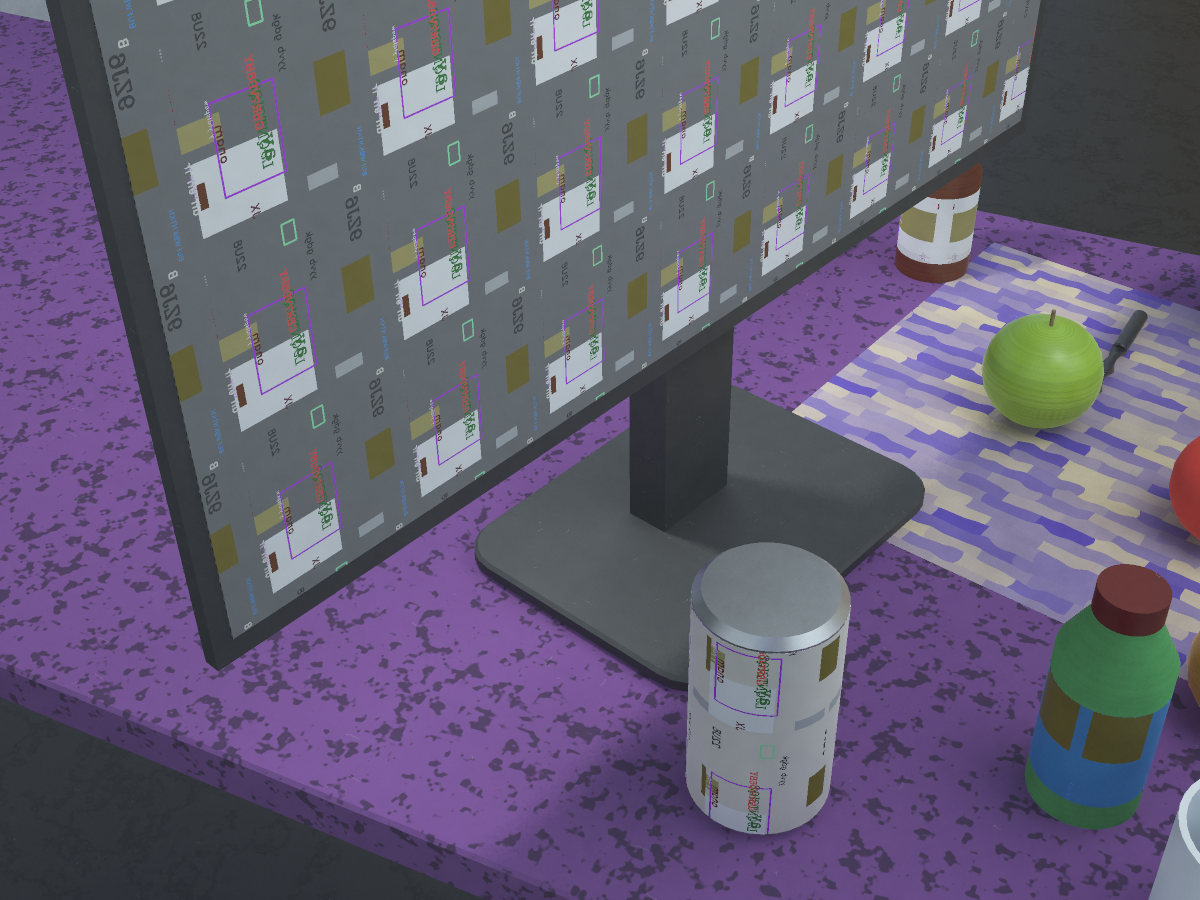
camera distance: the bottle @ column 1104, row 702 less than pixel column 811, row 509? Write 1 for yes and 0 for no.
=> 1
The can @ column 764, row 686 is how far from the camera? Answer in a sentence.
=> The distance from the camera to the can @ column 764, row 686 is 61.8 cm.
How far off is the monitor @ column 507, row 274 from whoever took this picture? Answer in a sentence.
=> Relative to the camera, the monitor @ column 507, row 274 sits at a depth of 62.5 cm.
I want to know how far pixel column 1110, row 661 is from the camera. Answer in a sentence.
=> The z-distance from the camera to pixel column 1110, row 661 is 62.9 cm.
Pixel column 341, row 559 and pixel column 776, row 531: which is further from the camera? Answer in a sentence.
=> Comparing pixel column 341, row 559 with pixel column 776, row 531, the object at greater depth is pixel column 776, row 531.
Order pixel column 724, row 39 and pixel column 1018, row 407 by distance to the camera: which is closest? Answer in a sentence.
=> When pixel column 724, row 39 and pixel column 1018, row 407 are compared by distance to the camera, the closer is pixel column 724, row 39.
